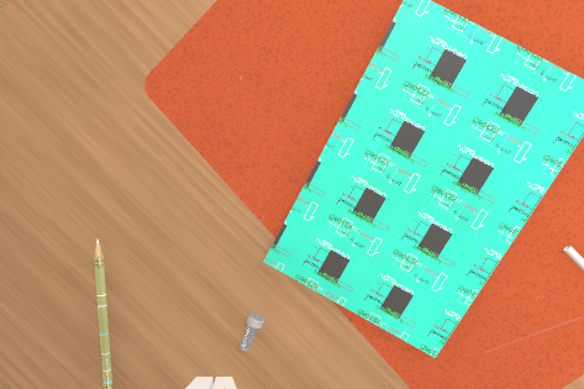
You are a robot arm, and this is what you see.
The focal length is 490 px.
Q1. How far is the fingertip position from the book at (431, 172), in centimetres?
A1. 23.5 cm

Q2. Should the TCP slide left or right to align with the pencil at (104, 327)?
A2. left

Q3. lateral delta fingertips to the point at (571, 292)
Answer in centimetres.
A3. right by 20.9 cm

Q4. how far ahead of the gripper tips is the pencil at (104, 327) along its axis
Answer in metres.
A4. 0.223 m

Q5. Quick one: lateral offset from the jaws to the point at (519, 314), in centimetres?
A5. right by 17.7 cm

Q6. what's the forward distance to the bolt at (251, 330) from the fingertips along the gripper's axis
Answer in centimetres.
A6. 20.5 cm

